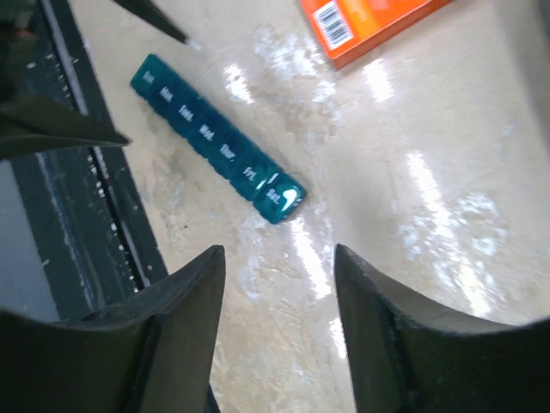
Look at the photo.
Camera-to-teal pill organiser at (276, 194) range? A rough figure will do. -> 279 mm
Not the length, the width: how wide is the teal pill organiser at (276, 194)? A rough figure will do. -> 36 mm
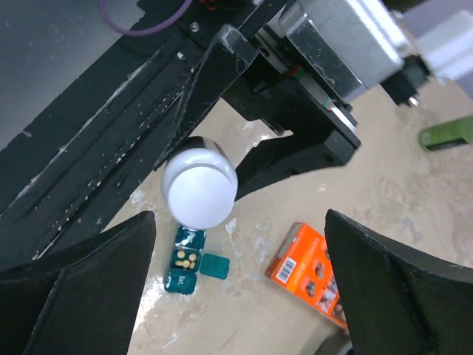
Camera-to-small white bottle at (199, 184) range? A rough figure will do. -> 166 mm
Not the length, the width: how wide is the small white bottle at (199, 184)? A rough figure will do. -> 52 mm
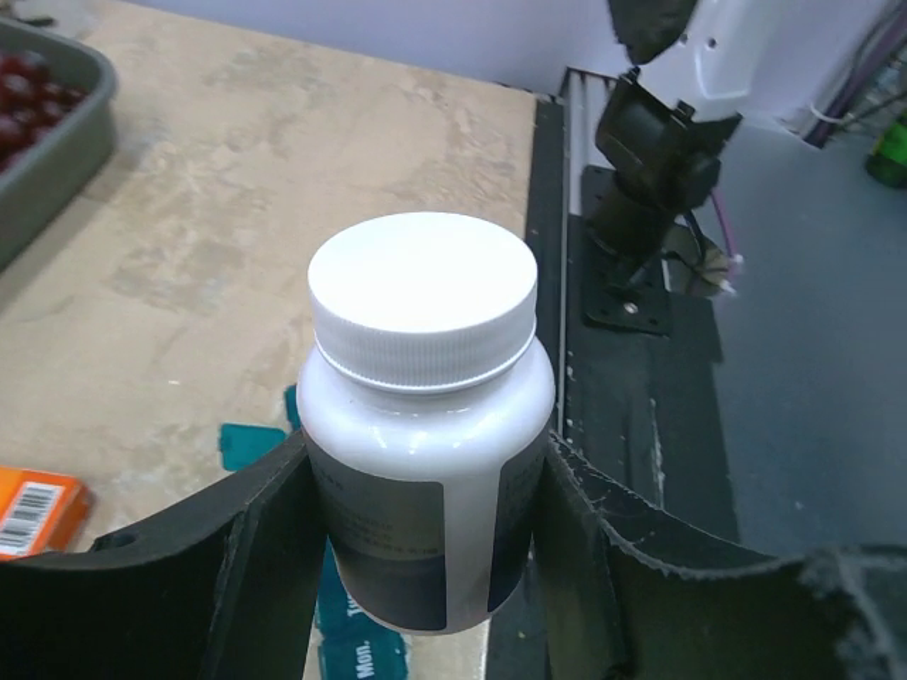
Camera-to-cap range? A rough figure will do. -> 87 mm
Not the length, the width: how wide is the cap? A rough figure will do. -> 35 mm
